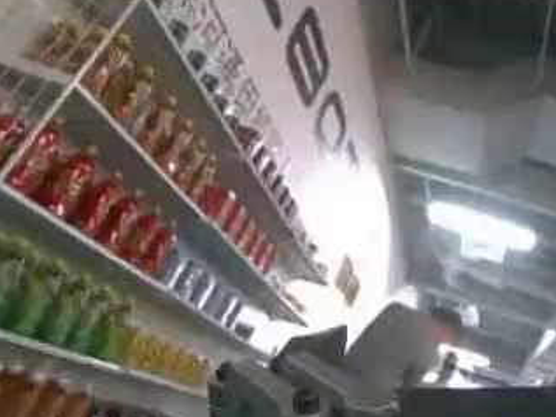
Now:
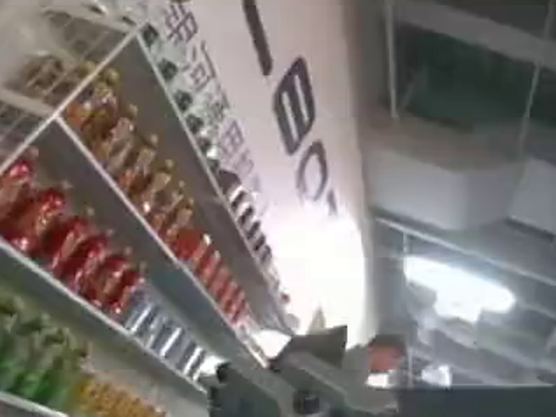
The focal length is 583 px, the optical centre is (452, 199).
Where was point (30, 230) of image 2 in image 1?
[65, 196]
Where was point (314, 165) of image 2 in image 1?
[332, 116]
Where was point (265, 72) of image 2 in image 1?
[276, 25]
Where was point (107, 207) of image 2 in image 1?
[135, 170]
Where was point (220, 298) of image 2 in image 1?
[249, 252]
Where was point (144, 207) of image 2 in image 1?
[169, 167]
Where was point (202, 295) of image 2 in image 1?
[232, 249]
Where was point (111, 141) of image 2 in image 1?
[131, 104]
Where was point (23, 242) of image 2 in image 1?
[59, 208]
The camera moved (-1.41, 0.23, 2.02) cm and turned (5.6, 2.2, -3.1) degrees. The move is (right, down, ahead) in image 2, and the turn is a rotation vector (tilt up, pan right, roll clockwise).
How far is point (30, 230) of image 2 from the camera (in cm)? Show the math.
Match in image 1: (65, 196)
Lens distortion: too large to triangulate
Depth by eye ≈ 165.8 cm
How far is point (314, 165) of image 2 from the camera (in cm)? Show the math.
Match in image 1: (332, 116)
Lens distortion: small
With the camera's turn undone = (332, 116) rotated by (-5.6, -2.2, 3.1) degrees = (313, 166)
Shift in x = 313 - 314 = -1 px, too small to triangulate
Depth by eye ≈ 448.9 cm
